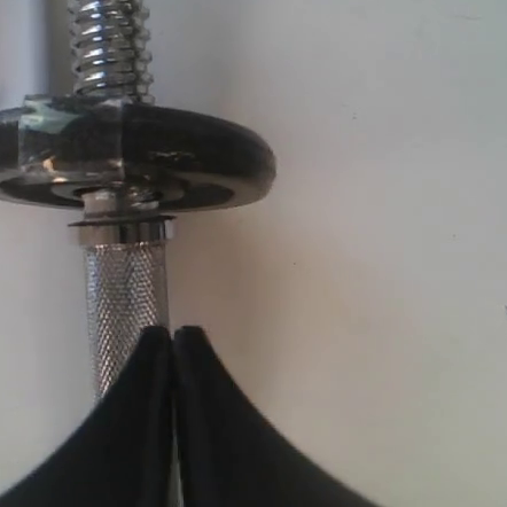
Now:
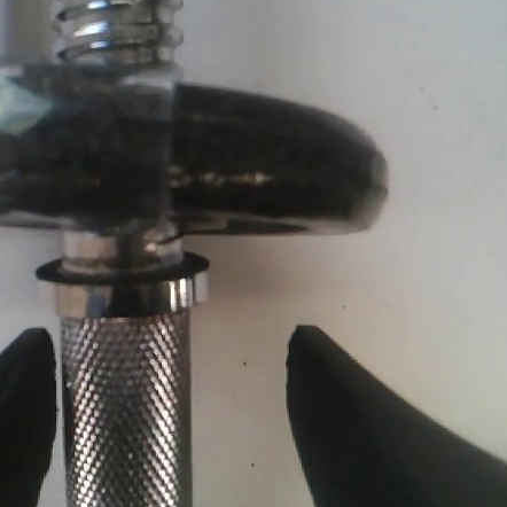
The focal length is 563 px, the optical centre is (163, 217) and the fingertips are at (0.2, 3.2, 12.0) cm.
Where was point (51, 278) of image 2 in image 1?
[76, 225]
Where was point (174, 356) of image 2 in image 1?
[152, 272]
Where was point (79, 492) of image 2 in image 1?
[96, 359]
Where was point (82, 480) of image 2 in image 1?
[99, 348]
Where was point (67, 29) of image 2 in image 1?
[81, 76]
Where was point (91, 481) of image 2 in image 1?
[104, 347]
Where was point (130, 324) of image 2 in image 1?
[123, 251]
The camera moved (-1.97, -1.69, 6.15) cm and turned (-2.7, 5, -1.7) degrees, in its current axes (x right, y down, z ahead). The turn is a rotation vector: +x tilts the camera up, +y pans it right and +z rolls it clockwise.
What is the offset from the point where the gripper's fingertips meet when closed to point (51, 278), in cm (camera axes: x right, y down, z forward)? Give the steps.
In image 1: (76, 225)
Lens distortion: small
With the camera's turn undone = (76, 225) rotated by (2.7, -5, 1.7) degrees = (25, 195)
Disparity in y = 195 - 278 = -83 px
Pixels from centre = 195 - 217 = -22 px
Depth = (focal length * move down - pixels from centre * move ahead) / disparity = (563 * (-1.69) - (-22) * 6.15) / (-83) = (-951.47 - (-135.3)) / (-83) = -816.17 / (-83) = 9.8 cm
Right of the camera = (x - centre x) * depth / focal length = (51 - 163) * 9.8 / 563 = -1.9 cm
Down from the camera = (y - centre y) * depth / focal length = (278 - 217) * 9.8 / 563 = 1.1 cm
Offset = (right, down, depth) - fingertips = (-1.9, 1.1, 9.8) - (0.2, 3.2, 12.0) = (-2.1, -2.1, -2.2) cm
Would the fingertips close on that exact spot? no
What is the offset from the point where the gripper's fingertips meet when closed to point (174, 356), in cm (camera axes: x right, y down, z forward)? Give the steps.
In image 1: (152, 272)
Lens distortion: small
With the camera's turn undone = (152, 272) rotated by (2.7, -5, 1.7) degrees = (102, 244)
Disparity in y = 244 - 356 = -112 px
Pixels from centre = 244 - 217 = 27 px
Depth = (focal length * move down - pixels from centre * move ahead) / disparity = (563 * (-1.69) - 27 * 6.15) / (-112) = (-951.47 - 166.05) / (-112) = -1117.52 / (-112) = 10.0 cm
Right of the camera = (x - centre x) * depth / focal length = (174 - 163) * 10.0 / 563 = 0.2 cm
Down from the camera = (y - centre y) * depth / focal length = (356 - 217) * 10.0 / 563 = 2.5 cm
Offset = (right, down, depth) - fingertips = (0.2, 2.5, 10.0) - (0.2, 3.2, 12.0) = (0.0, -0.7, -2.0) cm
Would the fingertips close on that exact spot? maybe
